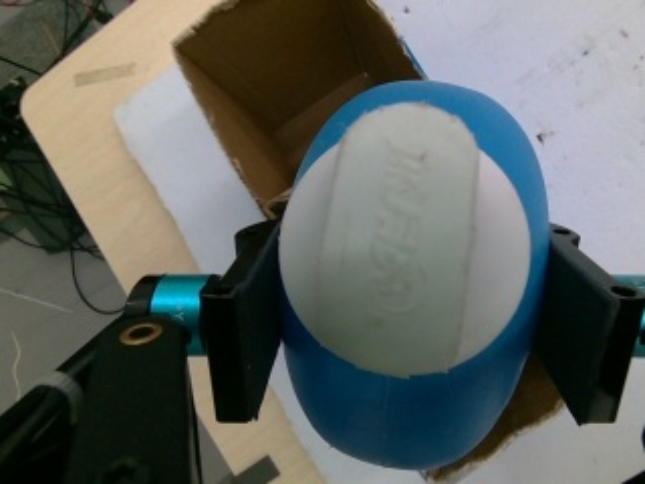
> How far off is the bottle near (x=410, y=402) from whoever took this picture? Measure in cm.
8.4 cm
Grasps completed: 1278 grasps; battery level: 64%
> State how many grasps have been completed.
1278 grasps have been completed.
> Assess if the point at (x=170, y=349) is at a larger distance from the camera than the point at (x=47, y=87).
no
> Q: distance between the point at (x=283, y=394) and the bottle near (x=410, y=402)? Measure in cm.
31.6 cm
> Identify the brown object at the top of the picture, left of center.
It is an open cardboard box.
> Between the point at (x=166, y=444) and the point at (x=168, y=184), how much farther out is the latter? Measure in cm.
35.9 cm
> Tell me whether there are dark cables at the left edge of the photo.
Yes, there are.
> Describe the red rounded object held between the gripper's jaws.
The rounded object between the jaws is not red; it is blue with a white top that has raised lettering.
